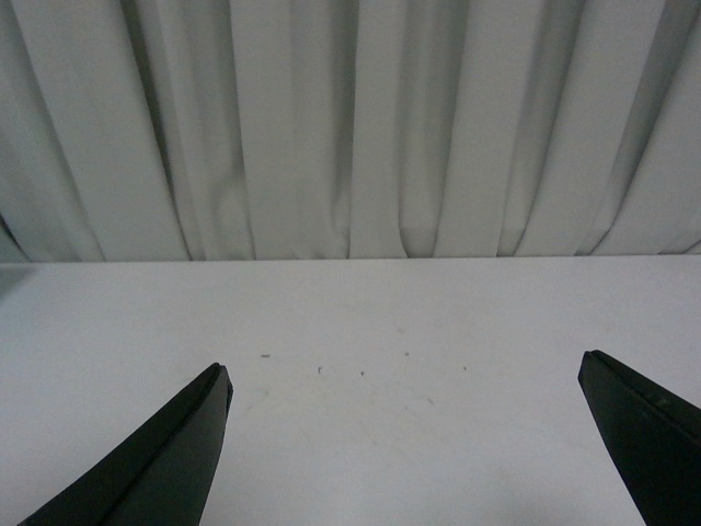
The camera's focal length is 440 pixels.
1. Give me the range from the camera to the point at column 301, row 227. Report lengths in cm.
60.9 cm
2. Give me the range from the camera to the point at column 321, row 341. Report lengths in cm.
51.7 cm
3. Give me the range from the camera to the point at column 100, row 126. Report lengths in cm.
52.6 cm
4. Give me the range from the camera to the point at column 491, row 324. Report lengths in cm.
55.3 cm
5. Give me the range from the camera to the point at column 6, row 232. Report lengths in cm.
61.8 cm
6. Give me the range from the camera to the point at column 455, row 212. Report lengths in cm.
59.5 cm
